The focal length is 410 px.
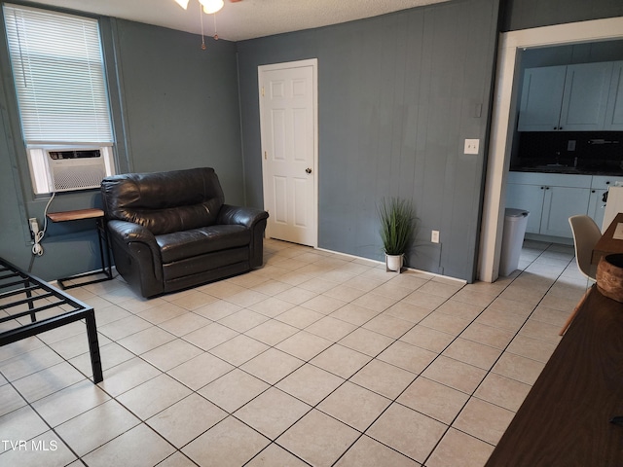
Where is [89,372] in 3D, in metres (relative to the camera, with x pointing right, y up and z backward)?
(-1.30, -0.81, -2.36)

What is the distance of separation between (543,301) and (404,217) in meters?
1.39

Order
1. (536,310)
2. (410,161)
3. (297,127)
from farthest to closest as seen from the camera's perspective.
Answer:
(297,127)
(410,161)
(536,310)

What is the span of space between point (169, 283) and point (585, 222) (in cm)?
320

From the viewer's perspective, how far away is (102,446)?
5.92 feet

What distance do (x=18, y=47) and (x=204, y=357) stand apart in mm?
2982

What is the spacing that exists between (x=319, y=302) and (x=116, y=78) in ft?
9.47

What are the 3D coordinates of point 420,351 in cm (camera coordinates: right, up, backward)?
(69, -75, -256)

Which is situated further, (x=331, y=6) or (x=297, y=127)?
(x=297, y=127)

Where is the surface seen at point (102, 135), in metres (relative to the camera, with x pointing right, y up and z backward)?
(-2.01, 0.94, -3.91)

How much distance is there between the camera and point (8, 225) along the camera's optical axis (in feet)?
11.1

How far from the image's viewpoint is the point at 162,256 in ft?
10.9

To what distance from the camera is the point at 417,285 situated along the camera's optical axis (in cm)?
368

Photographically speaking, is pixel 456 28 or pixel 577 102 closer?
pixel 456 28

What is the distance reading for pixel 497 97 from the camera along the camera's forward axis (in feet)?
11.0

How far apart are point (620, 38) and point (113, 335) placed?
13.5ft

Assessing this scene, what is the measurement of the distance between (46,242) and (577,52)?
591 centimetres

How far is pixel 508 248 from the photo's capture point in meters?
3.81

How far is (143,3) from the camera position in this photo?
3.32 metres

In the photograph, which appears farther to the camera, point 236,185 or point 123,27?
point 236,185

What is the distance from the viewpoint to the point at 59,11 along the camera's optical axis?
137 inches

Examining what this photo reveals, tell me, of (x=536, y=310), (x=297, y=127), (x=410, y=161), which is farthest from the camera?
(x=297, y=127)

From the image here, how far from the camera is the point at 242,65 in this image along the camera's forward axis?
4.93 m
